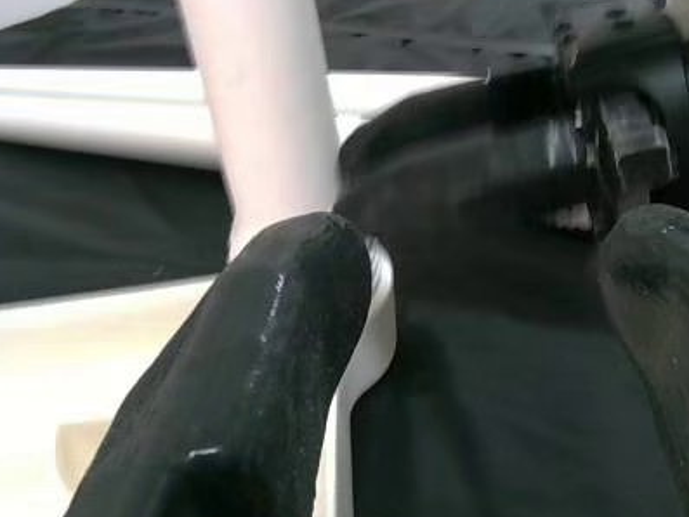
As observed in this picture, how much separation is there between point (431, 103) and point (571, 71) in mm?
49

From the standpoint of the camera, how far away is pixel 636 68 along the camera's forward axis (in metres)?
0.170

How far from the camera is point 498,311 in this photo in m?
0.264

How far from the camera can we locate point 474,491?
0.701 ft

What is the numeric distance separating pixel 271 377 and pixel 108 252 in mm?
284

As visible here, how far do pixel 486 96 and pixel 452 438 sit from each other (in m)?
0.110

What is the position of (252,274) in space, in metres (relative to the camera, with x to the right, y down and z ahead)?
(-0.010, 0.002, 0.075)

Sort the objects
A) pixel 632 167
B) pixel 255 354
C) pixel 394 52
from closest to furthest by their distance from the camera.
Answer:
pixel 255 354 < pixel 632 167 < pixel 394 52

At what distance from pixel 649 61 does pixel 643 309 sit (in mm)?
112

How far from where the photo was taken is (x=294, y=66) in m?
0.204

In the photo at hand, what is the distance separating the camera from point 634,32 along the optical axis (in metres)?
0.175

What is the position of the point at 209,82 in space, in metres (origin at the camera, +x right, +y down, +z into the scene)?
(-0.041, -0.053, 0.212)

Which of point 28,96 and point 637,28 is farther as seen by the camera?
point 28,96

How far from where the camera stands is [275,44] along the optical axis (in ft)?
0.658

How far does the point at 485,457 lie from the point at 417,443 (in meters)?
0.022

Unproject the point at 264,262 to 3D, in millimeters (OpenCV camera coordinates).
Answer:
(-9, 0, 78)

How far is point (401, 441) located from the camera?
0.232 metres

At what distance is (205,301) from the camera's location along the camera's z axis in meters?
0.074

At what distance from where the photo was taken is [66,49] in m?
0.514

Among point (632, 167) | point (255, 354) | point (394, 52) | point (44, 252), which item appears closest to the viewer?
point (255, 354)

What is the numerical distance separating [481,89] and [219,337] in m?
0.160

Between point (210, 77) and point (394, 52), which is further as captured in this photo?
point (394, 52)

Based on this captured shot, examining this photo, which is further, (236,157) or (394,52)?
(394,52)
